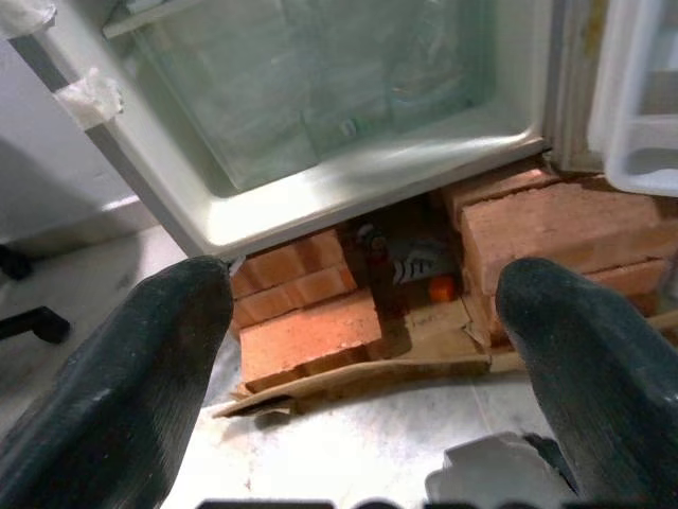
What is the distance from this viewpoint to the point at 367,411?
0.577 metres

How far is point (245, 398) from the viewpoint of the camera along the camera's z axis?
612 millimetres

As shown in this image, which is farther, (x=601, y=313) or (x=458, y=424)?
(x=458, y=424)

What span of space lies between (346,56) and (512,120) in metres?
0.196

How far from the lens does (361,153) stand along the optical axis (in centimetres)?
52.8

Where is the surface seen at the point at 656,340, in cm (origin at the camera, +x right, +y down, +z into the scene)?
(4.6, 1.3, 6.3)

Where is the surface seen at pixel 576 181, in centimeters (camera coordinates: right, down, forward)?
(25.6, -7.8, 46.7)

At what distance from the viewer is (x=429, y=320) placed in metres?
0.630

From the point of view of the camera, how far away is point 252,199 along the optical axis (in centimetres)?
53.5

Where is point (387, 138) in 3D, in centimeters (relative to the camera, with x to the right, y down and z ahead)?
(5.7, -14.2, 53.0)

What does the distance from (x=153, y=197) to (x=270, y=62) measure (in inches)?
7.21

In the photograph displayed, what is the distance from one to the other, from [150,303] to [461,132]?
48.8 cm

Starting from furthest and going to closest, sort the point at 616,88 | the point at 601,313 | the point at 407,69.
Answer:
1. the point at 407,69
2. the point at 616,88
3. the point at 601,313

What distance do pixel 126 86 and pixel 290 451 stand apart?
1.553 ft

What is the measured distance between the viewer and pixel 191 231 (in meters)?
0.482

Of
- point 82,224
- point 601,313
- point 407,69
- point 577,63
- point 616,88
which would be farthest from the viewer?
point 82,224

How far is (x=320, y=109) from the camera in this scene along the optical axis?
0.493m

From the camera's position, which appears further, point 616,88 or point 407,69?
point 407,69

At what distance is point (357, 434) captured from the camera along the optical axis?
56.3 cm

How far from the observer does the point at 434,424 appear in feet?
1.784

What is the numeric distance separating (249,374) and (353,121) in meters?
0.360

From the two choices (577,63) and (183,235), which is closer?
(577,63)

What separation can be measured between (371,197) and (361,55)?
0.151 metres
